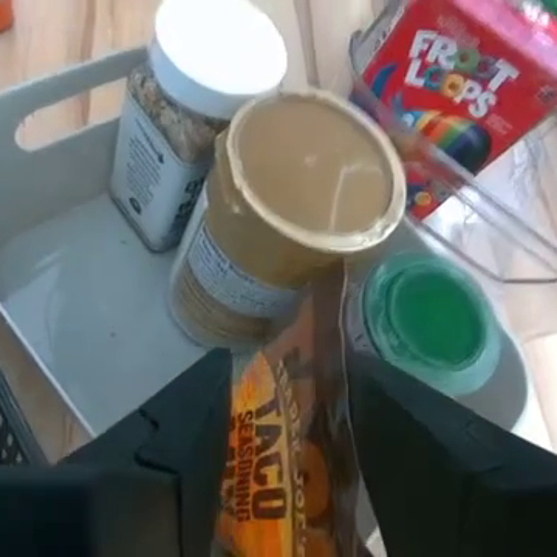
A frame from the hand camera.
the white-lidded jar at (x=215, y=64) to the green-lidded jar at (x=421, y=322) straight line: 10.0 cm.
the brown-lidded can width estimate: 4.7 cm.
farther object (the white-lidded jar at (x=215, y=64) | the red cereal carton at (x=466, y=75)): The red cereal carton.
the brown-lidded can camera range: 14.3 cm.
